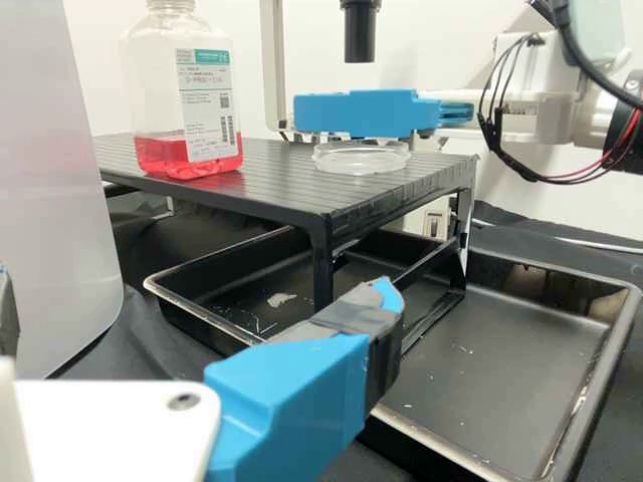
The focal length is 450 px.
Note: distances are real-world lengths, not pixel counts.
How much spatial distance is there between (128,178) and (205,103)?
100 mm

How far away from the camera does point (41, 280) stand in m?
0.342

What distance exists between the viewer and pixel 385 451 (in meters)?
0.273

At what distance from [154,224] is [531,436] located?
627 mm

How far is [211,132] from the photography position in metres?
0.378

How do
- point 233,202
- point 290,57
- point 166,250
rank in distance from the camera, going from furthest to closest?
point 290,57
point 166,250
point 233,202

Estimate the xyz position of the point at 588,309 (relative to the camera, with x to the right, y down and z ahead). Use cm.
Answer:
(25.0, 6.3, 42.4)

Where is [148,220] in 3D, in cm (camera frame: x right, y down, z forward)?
(-28.1, -3.6, 74.1)

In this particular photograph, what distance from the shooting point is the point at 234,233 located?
0.688 metres

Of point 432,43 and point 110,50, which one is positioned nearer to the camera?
point 432,43

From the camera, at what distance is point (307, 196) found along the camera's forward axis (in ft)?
0.997

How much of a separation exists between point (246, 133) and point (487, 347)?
819 mm

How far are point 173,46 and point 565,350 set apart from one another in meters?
0.400

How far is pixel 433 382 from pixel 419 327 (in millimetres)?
74

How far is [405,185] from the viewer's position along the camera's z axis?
328 millimetres

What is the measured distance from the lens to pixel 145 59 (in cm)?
35.3

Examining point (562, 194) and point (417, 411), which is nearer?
point (417, 411)

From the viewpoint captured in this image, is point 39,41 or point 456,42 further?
point 456,42

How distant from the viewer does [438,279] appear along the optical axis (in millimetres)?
508

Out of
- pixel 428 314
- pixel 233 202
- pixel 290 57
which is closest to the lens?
pixel 233 202

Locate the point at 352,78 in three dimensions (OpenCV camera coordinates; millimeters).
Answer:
(63, -314, 864)

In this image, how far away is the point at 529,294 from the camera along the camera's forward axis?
456 mm

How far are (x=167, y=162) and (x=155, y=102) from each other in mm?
47
